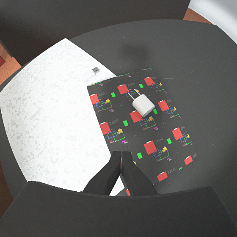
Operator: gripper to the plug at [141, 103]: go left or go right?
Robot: right
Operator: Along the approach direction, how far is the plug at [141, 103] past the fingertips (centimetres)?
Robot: approx. 7 cm
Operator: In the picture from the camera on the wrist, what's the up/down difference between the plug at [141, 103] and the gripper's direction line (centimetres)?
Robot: up: 4 cm
